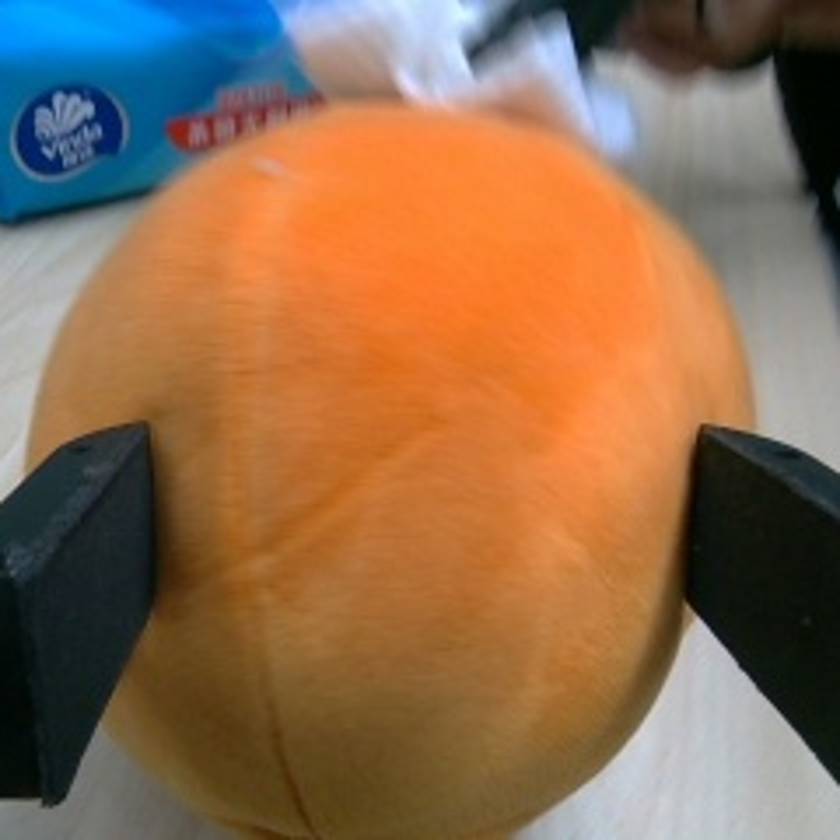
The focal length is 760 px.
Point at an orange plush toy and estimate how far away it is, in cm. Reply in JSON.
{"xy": [400, 323], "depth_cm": 8.3}
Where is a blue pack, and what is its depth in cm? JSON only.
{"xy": [78, 92], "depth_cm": 23.5}
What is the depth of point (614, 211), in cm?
9.6
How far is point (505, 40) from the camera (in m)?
0.13
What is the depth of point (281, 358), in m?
0.08
